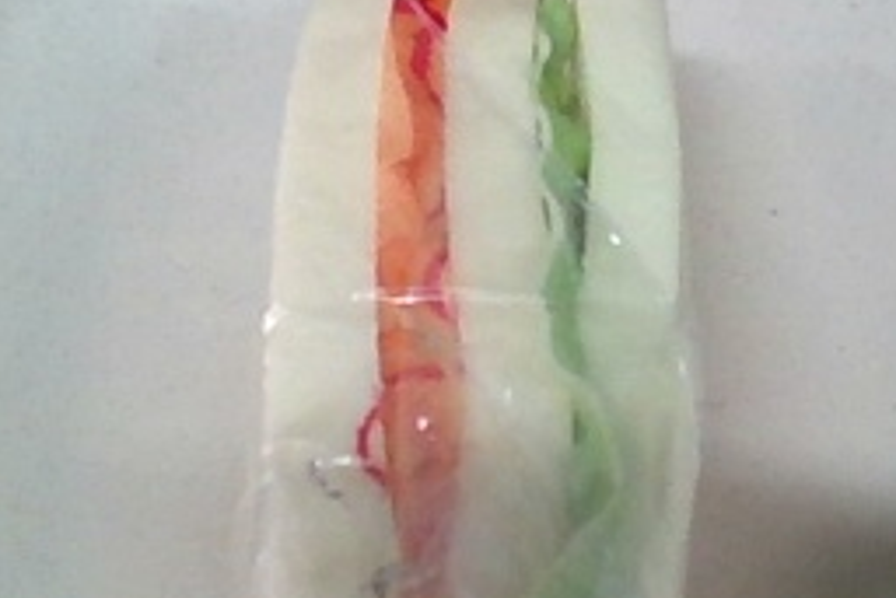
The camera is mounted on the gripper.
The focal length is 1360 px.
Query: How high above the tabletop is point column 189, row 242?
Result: It's 0.000 m up.
